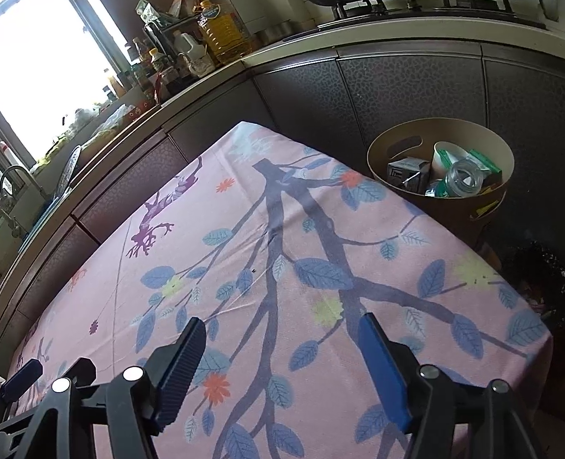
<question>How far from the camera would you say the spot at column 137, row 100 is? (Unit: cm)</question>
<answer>Its depth is about 100.2 cm.</answer>
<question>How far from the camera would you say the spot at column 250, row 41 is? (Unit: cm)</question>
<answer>Its depth is about 97.4 cm.</answer>
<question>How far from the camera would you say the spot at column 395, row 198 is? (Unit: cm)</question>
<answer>Its depth is about 21.9 cm.</answer>
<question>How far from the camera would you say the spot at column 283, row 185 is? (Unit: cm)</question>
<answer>Its depth is about 31.8 cm.</answer>
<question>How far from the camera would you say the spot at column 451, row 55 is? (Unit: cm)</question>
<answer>Its depth is about 37.6 cm.</answer>
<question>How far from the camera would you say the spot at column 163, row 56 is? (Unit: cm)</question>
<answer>Its depth is about 91.0 cm.</answer>
